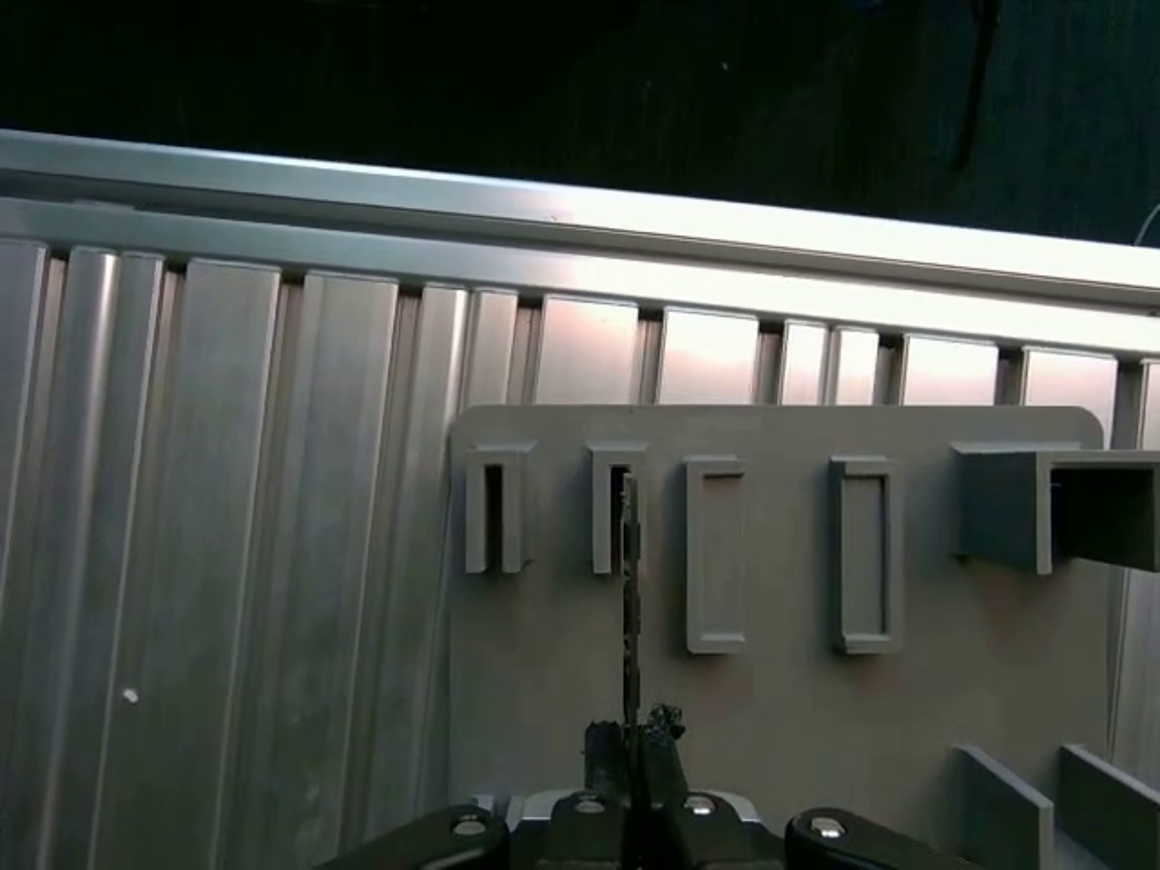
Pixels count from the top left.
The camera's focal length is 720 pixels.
Compute the real length of the small grey slot block at pixel (867, 602). roughly 2.3 inches
To pick up the small grey slot block at pixel (867, 602), how wide is it across? roughly 0.8 inches
How much distance separates the camera from the grey holder plate at pixel (831, 642)? roughly 8.8 inches
